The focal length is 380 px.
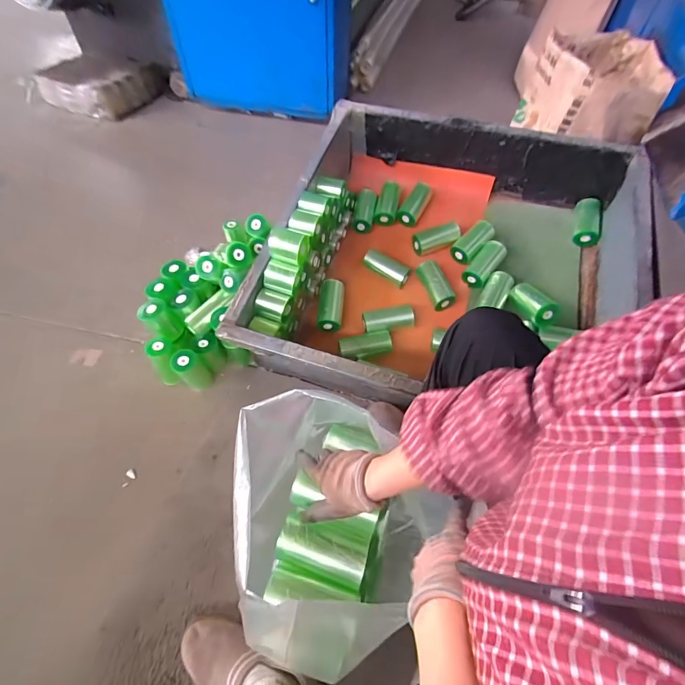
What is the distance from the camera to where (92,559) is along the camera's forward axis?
2.247 ft

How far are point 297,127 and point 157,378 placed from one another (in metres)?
1.220

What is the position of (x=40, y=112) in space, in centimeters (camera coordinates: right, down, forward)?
(-130.2, -99.2, 164.3)

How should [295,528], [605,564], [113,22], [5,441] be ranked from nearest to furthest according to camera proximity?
[605,564], [295,528], [5,441], [113,22]

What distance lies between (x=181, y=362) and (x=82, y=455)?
0.277 m

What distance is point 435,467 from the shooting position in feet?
1.260

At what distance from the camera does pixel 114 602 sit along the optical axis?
656 mm

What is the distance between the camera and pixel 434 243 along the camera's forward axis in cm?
104.6

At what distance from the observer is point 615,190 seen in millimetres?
1021

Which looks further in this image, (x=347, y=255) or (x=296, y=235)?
(x=347, y=255)

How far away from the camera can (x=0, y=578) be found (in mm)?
642

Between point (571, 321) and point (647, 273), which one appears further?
point (571, 321)

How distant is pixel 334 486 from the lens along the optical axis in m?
0.486

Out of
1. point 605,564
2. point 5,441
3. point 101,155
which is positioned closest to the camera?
point 605,564

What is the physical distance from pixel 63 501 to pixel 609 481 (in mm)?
885

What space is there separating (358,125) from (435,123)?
214 millimetres

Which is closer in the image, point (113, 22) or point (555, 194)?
point (555, 194)

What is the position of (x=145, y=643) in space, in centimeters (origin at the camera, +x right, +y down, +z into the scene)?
(-32.2, 49.3, 62.4)

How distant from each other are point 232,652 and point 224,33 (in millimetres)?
1880

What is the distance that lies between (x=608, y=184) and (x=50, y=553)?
1497 mm

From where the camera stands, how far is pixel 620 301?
86.5 centimetres

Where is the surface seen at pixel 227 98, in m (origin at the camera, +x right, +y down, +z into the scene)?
(-0.496, -1.053, 1.641)

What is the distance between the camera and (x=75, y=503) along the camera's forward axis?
729mm
